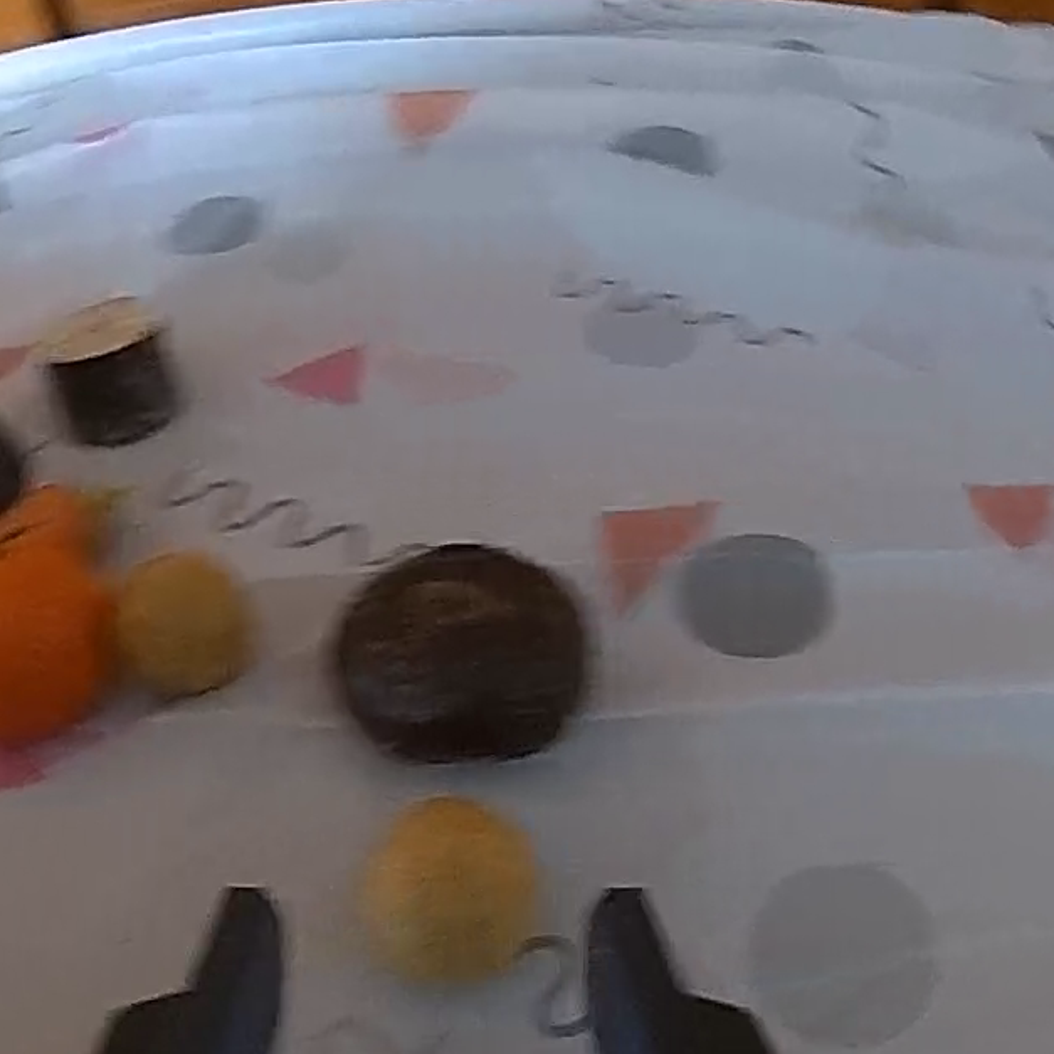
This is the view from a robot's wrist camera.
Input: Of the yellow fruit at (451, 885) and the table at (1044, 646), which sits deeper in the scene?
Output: the table
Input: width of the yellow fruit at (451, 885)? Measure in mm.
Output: 26 millimeters
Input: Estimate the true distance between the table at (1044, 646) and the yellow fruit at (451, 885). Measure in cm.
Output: 12.6 centimeters
